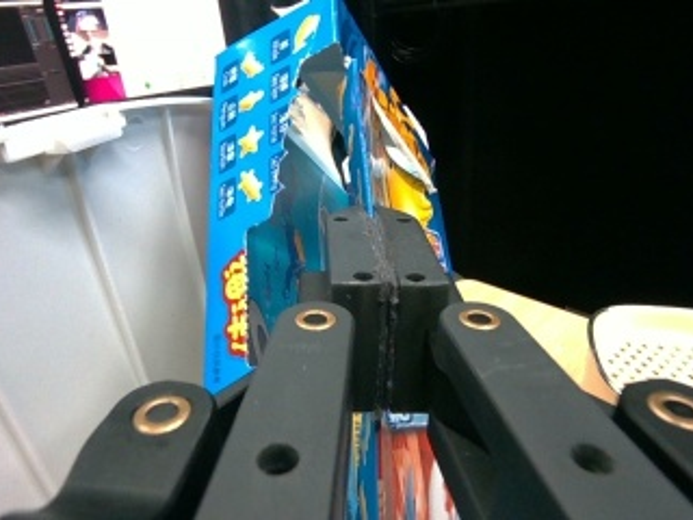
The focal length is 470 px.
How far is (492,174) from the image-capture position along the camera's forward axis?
144.8 cm

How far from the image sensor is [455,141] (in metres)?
1.522

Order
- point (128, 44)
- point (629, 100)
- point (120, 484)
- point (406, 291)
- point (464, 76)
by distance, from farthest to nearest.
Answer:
point (128, 44)
point (464, 76)
point (629, 100)
point (406, 291)
point (120, 484)

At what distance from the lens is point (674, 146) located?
1043mm

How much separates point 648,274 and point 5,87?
199.4cm

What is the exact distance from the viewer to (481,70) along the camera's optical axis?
1373 millimetres

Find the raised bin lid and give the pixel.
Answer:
(40, 315)

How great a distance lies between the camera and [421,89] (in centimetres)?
153.4

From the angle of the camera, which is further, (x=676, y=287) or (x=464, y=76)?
(x=464, y=76)

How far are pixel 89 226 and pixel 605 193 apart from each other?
131.5 centimetres

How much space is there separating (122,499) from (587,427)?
0.052 m

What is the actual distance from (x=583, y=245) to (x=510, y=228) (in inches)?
8.99

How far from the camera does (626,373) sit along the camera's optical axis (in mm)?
397

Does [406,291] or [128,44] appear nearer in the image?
[406,291]

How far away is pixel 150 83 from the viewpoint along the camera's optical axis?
5.992 ft

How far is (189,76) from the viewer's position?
1928 mm

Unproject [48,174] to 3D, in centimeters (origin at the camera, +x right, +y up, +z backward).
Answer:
(-6.2, 1.8, -9.5)

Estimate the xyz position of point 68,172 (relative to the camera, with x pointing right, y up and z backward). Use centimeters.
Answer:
(-6.0, 1.9, -10.0)
